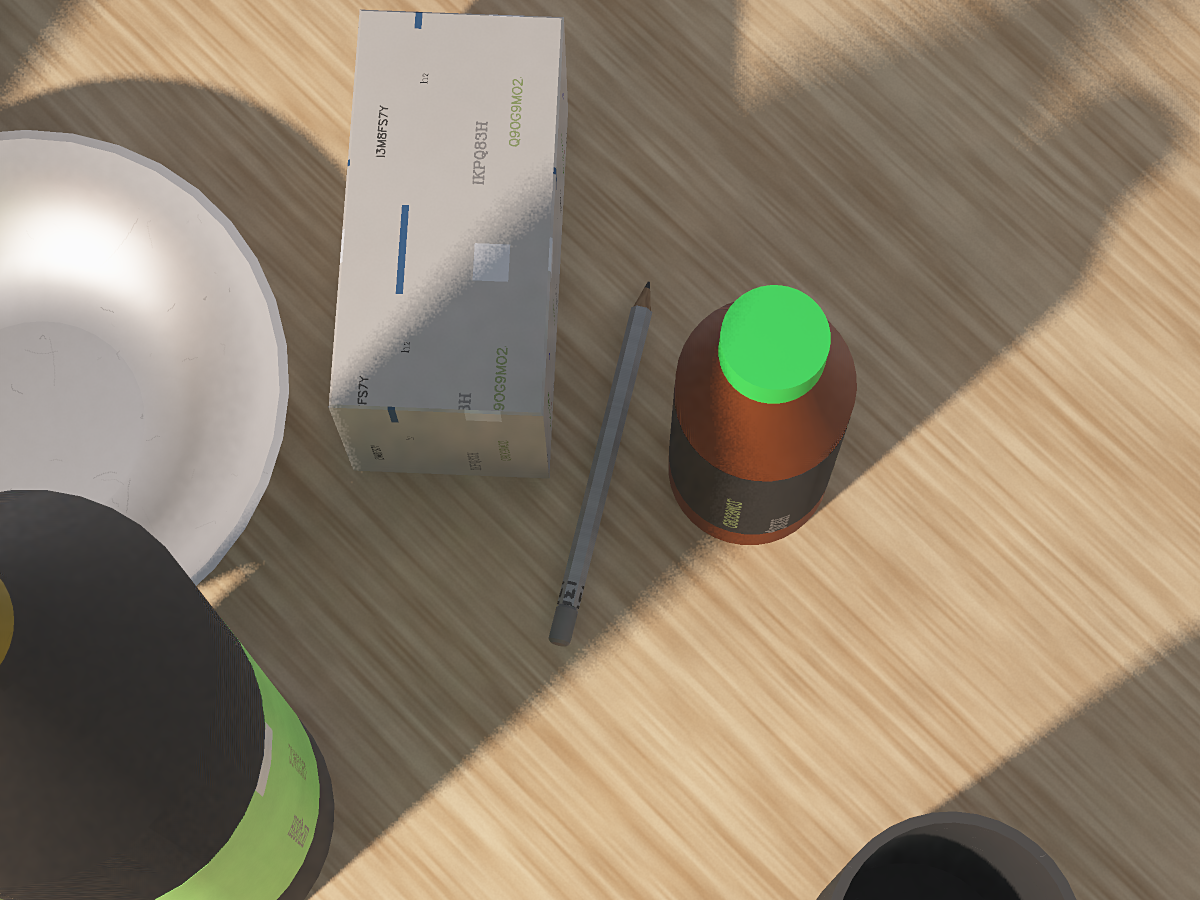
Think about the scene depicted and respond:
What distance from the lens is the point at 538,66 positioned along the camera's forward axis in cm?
73.4

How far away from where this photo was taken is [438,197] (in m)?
0.723

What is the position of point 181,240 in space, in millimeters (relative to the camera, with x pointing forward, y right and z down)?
(772, -136, -68)

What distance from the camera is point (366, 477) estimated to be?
0.774 metres

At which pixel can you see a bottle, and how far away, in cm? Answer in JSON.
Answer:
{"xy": [759, 415], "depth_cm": 66.2}

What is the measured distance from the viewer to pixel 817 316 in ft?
2.124

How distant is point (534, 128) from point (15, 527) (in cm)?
27.6

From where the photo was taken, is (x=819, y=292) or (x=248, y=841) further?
(x=819, y=292)

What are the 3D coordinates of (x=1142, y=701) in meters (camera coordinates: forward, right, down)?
(0.753, 0.172, 0.080)

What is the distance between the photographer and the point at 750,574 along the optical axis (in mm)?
765

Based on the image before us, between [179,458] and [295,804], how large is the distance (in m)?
0.156

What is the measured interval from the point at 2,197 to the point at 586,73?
20.0cm

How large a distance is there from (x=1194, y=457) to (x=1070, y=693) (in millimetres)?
90

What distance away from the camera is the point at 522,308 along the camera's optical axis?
0.713 meters

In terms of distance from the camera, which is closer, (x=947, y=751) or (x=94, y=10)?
(x=947, y=751)

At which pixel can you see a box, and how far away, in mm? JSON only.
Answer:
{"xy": [451, 244], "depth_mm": 718}

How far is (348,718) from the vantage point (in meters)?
0.752

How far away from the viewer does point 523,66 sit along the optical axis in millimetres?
734
